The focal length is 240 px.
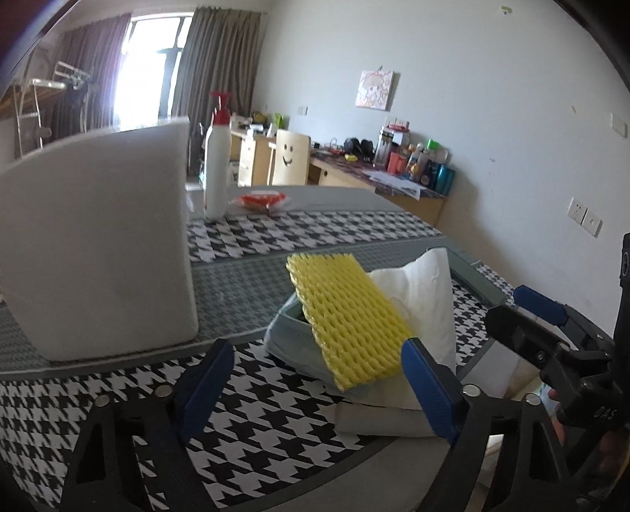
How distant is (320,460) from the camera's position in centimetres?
12.1

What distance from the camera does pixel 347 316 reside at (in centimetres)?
15.8

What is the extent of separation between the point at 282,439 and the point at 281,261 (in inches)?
8.09

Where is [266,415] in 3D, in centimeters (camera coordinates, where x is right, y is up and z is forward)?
(-3.4, -9.5, 14.1)

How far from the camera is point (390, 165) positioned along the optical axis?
45.26 inches

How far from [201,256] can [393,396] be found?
0.827 feet

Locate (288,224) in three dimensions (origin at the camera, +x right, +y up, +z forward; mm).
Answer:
(-46, 79, 381)

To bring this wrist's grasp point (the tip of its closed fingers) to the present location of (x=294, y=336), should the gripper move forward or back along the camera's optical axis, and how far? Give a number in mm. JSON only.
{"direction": "forward", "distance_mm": 32}

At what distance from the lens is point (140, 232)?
0.11 meters

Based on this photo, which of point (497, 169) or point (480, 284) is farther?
point (497, 169)

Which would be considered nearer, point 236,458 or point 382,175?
point 236,458

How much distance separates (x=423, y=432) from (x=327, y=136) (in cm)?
201.2

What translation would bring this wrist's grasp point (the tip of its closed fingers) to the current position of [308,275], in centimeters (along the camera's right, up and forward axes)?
(-0.6, 3.4, 5.1)

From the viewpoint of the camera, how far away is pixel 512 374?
20.0cm

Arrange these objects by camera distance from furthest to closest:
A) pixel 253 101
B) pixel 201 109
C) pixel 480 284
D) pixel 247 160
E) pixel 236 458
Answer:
pixel 253 101 > pixel 201 109 > pixel 247 160 > pixel 480 284 > pixel 236 458

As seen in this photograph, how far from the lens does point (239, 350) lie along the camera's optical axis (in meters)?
0.18

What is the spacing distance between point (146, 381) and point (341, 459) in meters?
0.15

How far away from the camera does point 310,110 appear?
184.7 cm

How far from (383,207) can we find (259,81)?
3400mm

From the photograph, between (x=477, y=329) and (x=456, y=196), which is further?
(x=456, y=196)

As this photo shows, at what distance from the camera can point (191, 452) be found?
0.10 metres

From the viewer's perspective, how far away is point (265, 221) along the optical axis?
1.235 feet

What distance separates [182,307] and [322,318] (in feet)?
0.32

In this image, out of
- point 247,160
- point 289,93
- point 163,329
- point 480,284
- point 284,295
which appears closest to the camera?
point 163,329

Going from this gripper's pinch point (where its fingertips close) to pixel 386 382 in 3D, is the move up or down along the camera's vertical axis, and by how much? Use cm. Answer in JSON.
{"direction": "down", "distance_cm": 4.4}

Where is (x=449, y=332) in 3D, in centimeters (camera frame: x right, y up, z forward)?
(9.2, -4.1, 14.7)

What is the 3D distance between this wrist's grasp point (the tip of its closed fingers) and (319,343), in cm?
1.5
